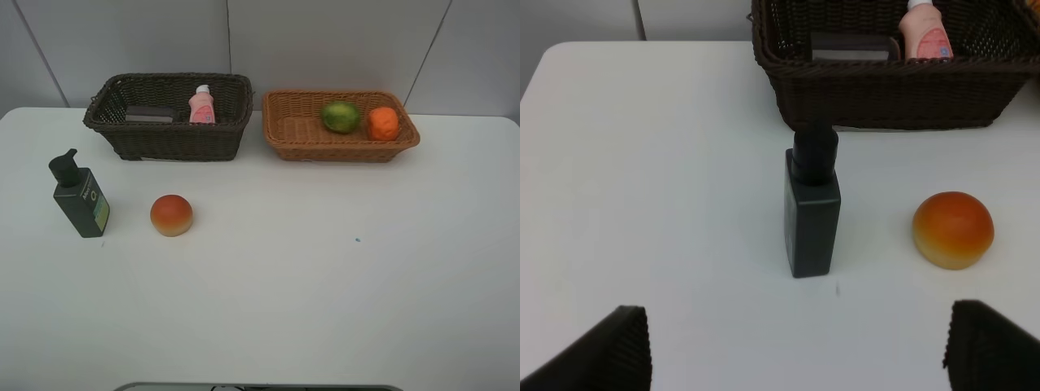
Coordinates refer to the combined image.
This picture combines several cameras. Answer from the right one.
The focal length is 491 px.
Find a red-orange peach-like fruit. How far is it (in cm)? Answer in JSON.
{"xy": [953, 229], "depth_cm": 41.6}
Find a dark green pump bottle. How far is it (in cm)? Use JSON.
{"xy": [813, 211], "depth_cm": 35.8}
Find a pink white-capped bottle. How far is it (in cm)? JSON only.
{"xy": [924, 35], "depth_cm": 54.8}
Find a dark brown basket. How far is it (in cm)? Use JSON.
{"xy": [884, 99], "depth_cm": 49.5}
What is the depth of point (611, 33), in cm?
65.6
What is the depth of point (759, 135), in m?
0.539
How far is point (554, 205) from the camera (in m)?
0.469
